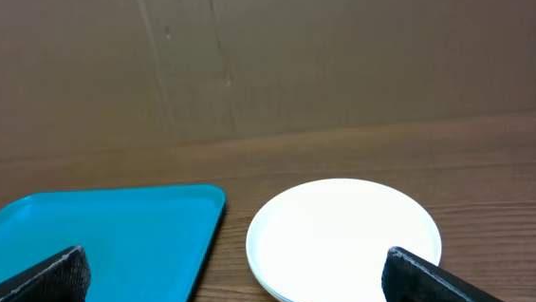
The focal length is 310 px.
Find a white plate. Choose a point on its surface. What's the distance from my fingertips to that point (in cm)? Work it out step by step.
Where the fingertips would meet: at (233, 262), depth ≈ 9.5 cm
White plate: at (324, 232), depth ≈ 34.4 cm
Forward = object depth - fingertip depth = 34.4 - 9.5 = 24.9 cm
Right of the fingertips ≈ 10.1 cm
Down from the fingertips ≈ 5.7 cm
Distance = √(forward² + right² + down²) = √(24.9² + 10.1² + 5.7²) = 27.5 cm
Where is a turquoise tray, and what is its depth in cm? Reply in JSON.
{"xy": [143, 228], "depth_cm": 42.8}
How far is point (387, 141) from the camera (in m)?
0.513
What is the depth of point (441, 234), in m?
0.319
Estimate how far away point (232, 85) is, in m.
0.618
